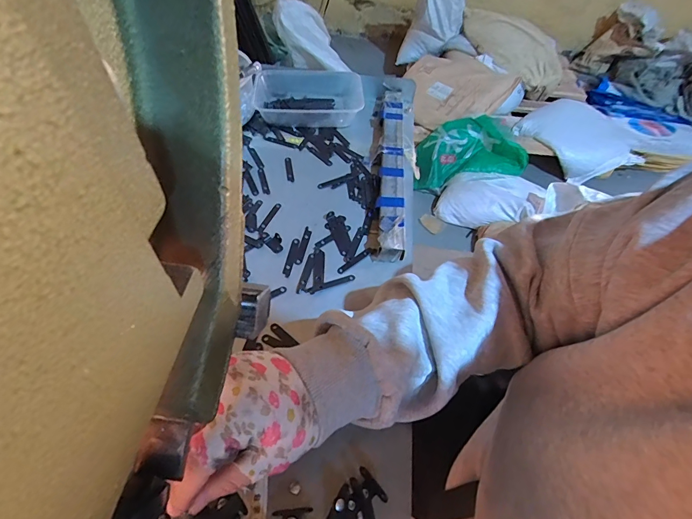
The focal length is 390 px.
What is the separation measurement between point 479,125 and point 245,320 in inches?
69.78

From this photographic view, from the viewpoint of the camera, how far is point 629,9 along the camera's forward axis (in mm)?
2070

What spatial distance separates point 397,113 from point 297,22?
1.44 metres

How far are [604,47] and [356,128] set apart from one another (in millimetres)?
2447

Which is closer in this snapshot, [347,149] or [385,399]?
[385,399]

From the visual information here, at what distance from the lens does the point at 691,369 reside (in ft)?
0.64

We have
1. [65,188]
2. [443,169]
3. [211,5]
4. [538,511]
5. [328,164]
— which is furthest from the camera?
[443,169]

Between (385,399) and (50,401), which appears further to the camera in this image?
(385,399)

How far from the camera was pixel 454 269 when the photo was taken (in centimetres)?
33.5

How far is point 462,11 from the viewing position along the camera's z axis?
199.5 cm

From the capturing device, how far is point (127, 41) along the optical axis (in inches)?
4.70

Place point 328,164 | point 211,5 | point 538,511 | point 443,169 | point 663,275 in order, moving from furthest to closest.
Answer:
1. point 443,169
2. point 328,164
3. point 538,511
4. point 663,275
5. point 211,5

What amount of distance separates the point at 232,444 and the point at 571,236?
27.2 centimetres

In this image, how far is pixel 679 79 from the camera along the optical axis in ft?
6.93

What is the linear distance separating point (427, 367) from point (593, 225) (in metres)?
0.16

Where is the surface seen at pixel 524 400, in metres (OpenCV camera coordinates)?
(0.142, 0.113, 0.308)

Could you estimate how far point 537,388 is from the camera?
29.9 centimetres

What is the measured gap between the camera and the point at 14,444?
0.06m

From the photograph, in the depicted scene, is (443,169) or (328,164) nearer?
(328,164)

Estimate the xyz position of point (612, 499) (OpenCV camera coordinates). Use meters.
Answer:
(0.138, 0.124, 0.200)

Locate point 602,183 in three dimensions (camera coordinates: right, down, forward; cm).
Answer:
(122.4, -36.3, 183.6)

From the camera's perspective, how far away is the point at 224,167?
0.14 metres

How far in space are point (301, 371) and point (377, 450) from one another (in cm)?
11.6
